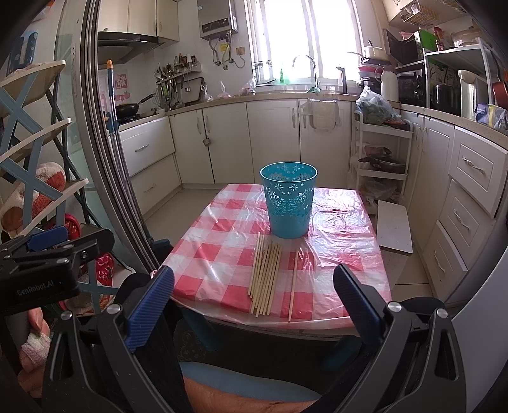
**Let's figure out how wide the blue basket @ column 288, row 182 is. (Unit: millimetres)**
108 millimetres

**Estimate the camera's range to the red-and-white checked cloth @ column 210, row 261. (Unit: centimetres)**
43.1 centimetres

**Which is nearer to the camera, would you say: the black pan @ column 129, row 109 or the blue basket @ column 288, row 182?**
the blue basket

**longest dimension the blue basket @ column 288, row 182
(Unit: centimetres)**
19.5 centimetres

